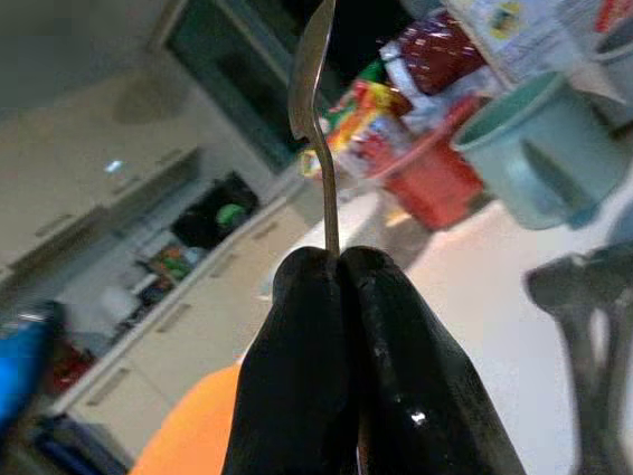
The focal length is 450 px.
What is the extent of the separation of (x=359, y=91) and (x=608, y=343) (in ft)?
1.44

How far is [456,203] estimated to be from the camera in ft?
1.33

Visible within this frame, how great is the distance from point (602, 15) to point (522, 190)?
0.425ft

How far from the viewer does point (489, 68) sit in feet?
1.24

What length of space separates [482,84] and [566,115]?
0.500 ft

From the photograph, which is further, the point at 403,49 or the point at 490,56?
the point at 403,49

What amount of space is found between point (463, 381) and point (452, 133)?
0.36 m

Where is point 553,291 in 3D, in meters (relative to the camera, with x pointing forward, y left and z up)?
(0.240, -0.123, -0.028)

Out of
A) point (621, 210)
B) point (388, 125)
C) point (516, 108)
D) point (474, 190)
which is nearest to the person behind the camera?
point (621, 210)

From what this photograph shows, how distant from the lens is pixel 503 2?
319mm

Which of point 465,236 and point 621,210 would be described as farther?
point 465,236

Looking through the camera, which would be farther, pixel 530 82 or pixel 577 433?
pixel 530 82

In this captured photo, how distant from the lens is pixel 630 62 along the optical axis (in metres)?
0.23

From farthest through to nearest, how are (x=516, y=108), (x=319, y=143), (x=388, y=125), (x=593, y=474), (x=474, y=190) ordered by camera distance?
(x=388, y=125)
(x=474, y=190)
(x=516, y=108)
(x=593, y=474)
(x=319, y=143)

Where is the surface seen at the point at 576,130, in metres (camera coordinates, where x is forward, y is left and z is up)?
(0.282, -0.160, 0.066)

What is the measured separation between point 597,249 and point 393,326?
0.737ft

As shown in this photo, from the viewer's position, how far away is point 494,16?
0.33 meters

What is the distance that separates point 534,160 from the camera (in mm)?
277

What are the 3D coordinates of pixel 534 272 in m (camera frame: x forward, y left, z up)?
(0.270, -0.127, -0.020)

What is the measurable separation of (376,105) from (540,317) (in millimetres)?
354

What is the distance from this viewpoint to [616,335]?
7.39 inches

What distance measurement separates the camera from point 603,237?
0.26 metres

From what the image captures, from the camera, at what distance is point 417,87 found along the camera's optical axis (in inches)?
18.50
